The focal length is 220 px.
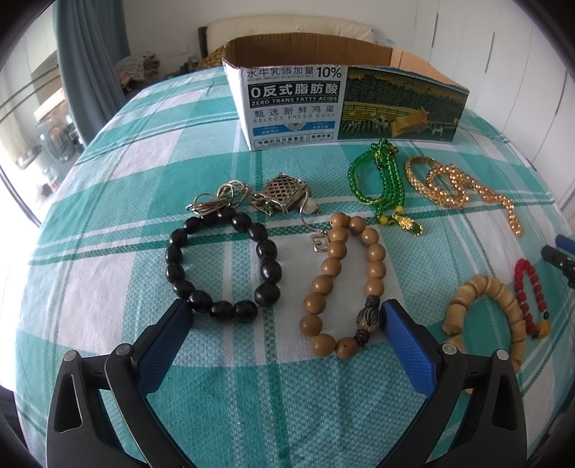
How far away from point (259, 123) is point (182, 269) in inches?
5.26

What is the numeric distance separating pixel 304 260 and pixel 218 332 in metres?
0.064

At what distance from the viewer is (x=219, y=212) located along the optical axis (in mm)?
140

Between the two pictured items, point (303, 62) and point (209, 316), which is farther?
point (303, 62)

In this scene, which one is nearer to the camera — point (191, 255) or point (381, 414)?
point (381, 414)

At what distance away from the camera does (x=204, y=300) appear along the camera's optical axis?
0.108 m

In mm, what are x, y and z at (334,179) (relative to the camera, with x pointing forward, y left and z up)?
(171, -39, 47)

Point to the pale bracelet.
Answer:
(482, 306)

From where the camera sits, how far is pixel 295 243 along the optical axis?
0.136 metres

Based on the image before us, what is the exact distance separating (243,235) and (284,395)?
9.7 centimetres

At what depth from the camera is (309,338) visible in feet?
0.342

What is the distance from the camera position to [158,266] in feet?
0.415

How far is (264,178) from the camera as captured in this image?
6.76 inches

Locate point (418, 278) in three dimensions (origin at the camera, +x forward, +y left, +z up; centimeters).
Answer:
(12.0, -8.4, -2.5)

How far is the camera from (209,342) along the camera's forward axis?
0.102 metres

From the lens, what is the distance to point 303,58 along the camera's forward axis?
0.884 feet

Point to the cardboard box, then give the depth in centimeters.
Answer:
[345, 104], 16.8 centimeters

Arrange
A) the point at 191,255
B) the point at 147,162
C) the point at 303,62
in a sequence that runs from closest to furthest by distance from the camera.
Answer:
1. the point at 191,255
2. the point at 147,162
3. the point at 303,62

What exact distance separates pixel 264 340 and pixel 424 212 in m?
0.149
